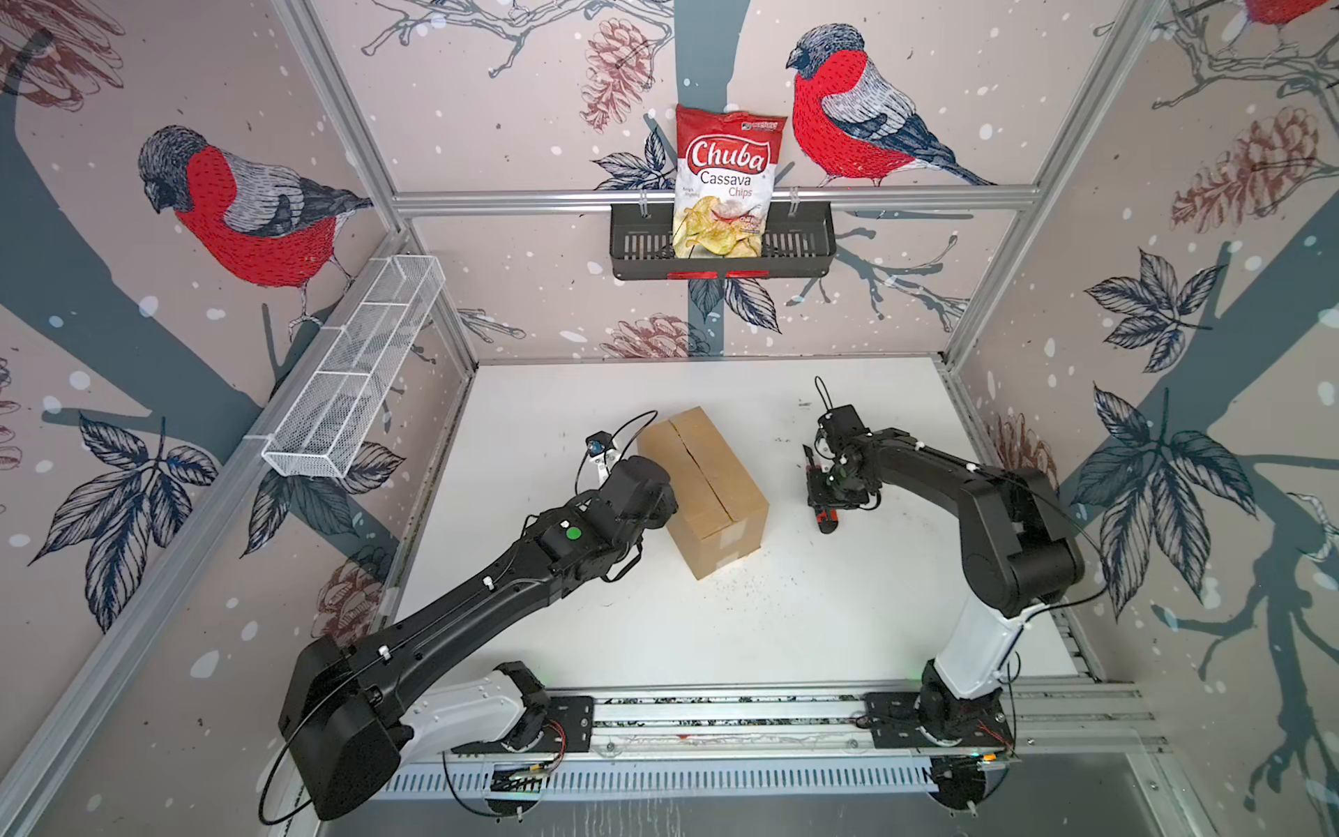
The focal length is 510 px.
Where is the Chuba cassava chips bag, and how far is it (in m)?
(710, 224), 0.890 m
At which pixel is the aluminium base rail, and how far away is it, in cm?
(735, 725), 75.6 cm
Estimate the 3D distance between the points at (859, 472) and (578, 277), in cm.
71.4
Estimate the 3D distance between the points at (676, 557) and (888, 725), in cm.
40.7
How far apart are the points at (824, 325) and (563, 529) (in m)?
0.880
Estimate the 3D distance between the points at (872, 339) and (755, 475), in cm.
49.0
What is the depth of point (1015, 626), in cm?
53.9
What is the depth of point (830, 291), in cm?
114.6
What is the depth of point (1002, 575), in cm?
49.1
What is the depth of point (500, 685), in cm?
62.6
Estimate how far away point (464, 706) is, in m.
0.552
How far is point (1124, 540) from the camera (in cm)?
78.6
